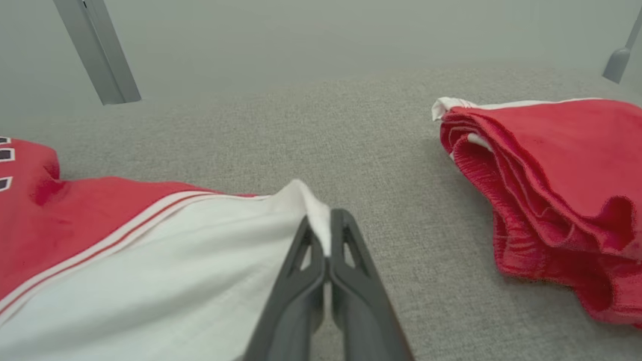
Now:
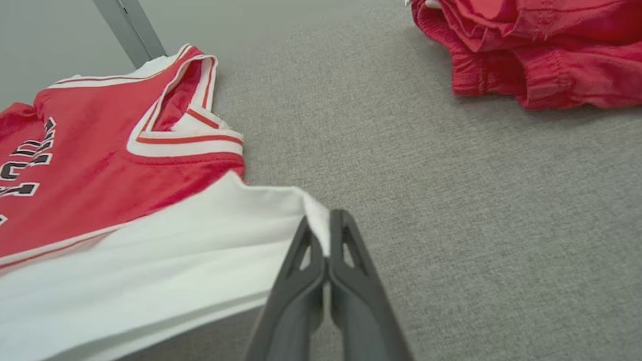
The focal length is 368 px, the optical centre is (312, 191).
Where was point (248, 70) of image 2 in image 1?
[231, 155]
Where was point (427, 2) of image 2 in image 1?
[471, 136]
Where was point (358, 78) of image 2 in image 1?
[371, 207]
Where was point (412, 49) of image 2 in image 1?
[435, 175]
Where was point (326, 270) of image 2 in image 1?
on the gripper
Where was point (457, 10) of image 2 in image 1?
[523, 175]
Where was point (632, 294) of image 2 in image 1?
out of view
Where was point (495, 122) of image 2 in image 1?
[552, 326]
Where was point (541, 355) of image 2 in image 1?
out of view
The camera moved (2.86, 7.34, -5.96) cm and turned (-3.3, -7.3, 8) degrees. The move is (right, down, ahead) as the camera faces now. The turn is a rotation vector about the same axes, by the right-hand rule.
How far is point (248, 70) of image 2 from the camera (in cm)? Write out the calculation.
Same point in image 1: (231, 155)
Lens distortion: small
Without the rotation = (231, 155) rotated by (3.3, 7.3, -8) degrees = (273, 143)
Parallax in y = 143 - 70 = 73 px
Pixels from centre = 143 - 191 = -48 px
Depth = (focal length * move down - pixels from centre * move ahead) / parallax = (368 * 7.34 - (-48) * (-5.96)) / 73 = (2701.12 - 286.08) / 73 = 2415.04 / 73 = 33.1 cm
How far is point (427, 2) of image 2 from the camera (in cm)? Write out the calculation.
Same point in image 1: (471, 136)
Lens distortion: small
Without the rotation = (471, 136) rotated by (3.3, 7.3, -8) degrees = (521, 83)
Parallax in x = 521 - 427 = 94 px
Pixels from centre = 521 - 312 = 209 px
Depth = (focal length * move right - pixels from centre * move ahead) / parallax = (368 * 2.86 - 209 * (-5.96)) / 94 = (1052.48 - (-1245.64)) / 94 = 2298.12 / 94 = 24.4 cm
